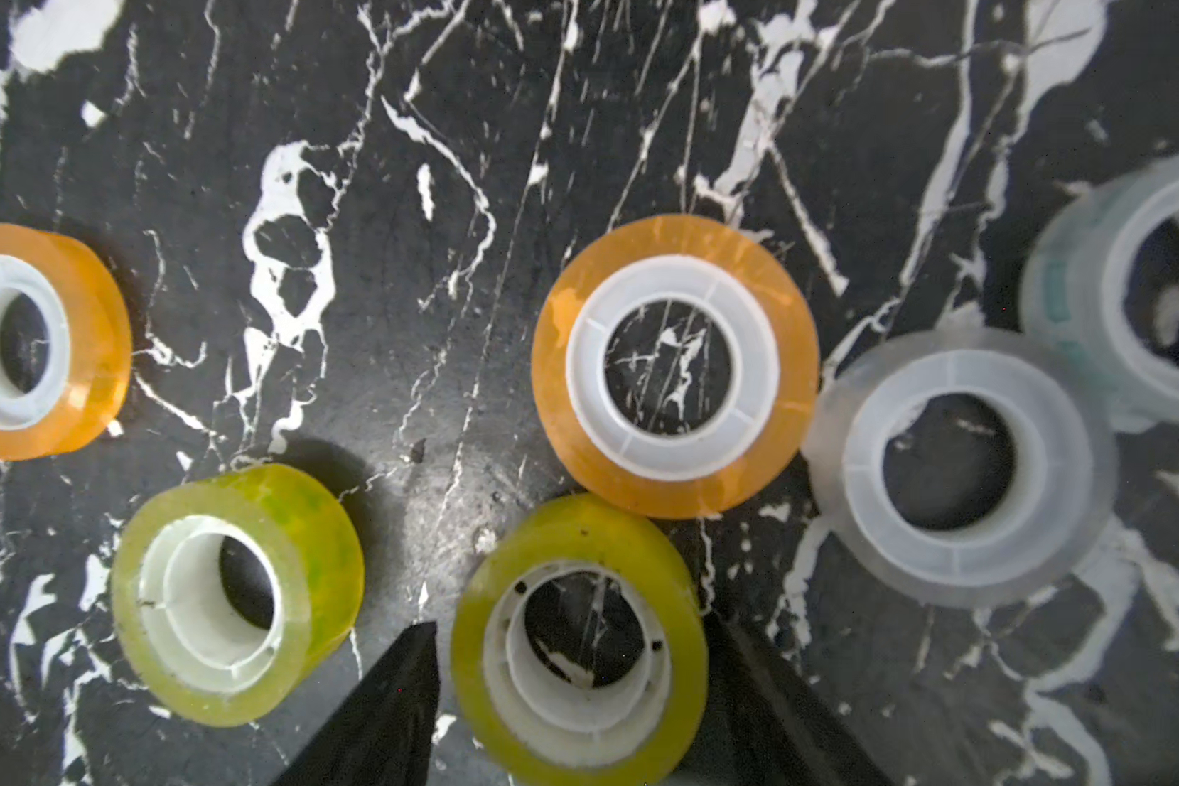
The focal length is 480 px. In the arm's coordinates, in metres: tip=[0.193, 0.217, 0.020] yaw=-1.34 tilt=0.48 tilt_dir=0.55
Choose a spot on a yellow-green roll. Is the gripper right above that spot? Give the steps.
Yellow-green roll: pixel (578, 530)
Spot straight below the gripper: (591, 624)
Gap right in the image ≈ 0.000 m
Gap up in the image ≈ 0.025 m
Image right, in the arm's axes = (cos(yaw), sin(yaw)) = (cos(-1.34), sin(-1.34)) = (0.229, -0.973)
Image up, in the arm's axes = (-sin(yaw), cos(yaw)) = (0.973, 0.229)
Move = gap right × image right + gap up × image up = 0.000 × (0.229, -0.973) + 0.025 × (0.973, 0.229) = (0.024, 0.006) m
Target = tip + move = (0.193, 0.217) + (0.024, 0.006) = (0.217, 0.223) m
Length of the move = √(0.024² + 0.006²) = 0.025 m
Lined up (within 0.02 m)? 0.025 ≥ 0.02, so no
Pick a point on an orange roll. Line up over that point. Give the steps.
Orange roll: pixel (674, 237)
Spot straight below the gripper: (591, 624)
Gap right in the image ≈ 0.016 m
Gap up in the image ≈ 0.075 m
Image right, in the arm's axes = (cos(yaw), sin(yaw)) = (cos(-1.34), sin(-1.34)) = (0.229, -0.973)
Image up, in the arm's axes = (-sin(yaw), cos(yaw)) = (0.973, 0.229)
Move = gap right × image right + gap up × image up = 0.016 × (0.229, -0.973) + 0.075 × (0.973, 0.229) = (0.077, 0.002) m
Target = tip + move = (0.193, 0.217) + (0.077, 0.002) = (0.270, 0.219) m
Length of the move = √(0.077² + 0.002²) = 0.077 m
Already lined up (within 0.02 m)? 0.077 ≥ 0.02, so no
